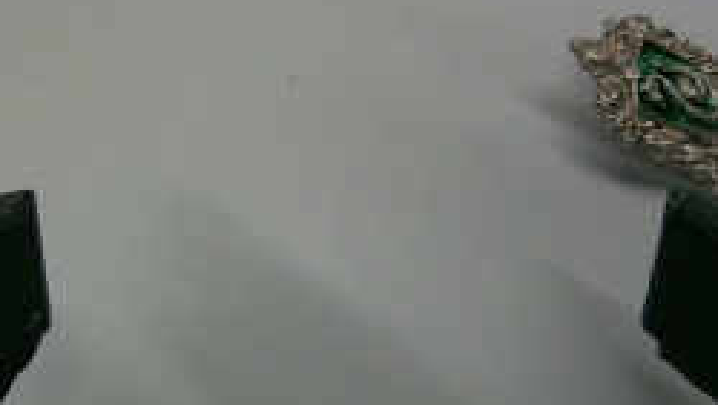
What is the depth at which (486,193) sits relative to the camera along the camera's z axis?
0.132 metres

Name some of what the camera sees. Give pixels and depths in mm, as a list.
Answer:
- badge [676, 96]: 128 mm

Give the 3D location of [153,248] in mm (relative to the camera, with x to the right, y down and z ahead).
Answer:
(-43, 10, 128)

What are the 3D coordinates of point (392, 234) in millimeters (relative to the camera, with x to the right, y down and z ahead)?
(6, 6, 128)

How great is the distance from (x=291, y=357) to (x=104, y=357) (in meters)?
0.036

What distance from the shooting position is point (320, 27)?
15.6 centimetres

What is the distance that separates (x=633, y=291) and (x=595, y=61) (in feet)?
0.146

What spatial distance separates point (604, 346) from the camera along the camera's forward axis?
116 mm

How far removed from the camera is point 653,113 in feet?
0.410

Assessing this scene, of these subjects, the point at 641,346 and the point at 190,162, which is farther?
the point at 190,162

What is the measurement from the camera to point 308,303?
0.399 ft

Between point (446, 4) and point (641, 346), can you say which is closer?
point (641, 346)

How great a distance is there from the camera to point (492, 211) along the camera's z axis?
13.0 cm

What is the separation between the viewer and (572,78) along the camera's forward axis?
0.145m

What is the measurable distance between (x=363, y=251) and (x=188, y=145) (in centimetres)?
4.8

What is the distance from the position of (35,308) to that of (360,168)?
0.073 meters

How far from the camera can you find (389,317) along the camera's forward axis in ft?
0.393
